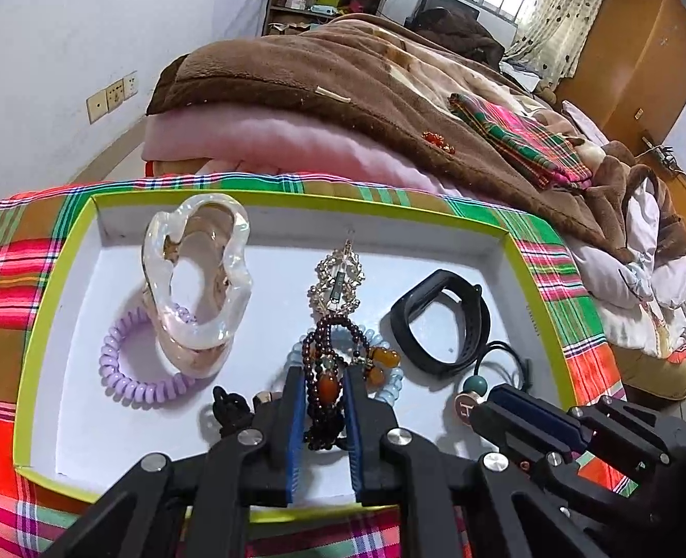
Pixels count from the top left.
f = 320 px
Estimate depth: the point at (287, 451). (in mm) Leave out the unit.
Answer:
73
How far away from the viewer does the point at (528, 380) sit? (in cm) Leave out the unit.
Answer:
17.4
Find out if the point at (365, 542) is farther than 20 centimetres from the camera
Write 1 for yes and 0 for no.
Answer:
0
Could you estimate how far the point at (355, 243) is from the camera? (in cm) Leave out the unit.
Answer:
20.1
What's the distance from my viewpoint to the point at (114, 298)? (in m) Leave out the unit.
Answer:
0.139
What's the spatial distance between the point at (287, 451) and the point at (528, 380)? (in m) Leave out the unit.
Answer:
0.170
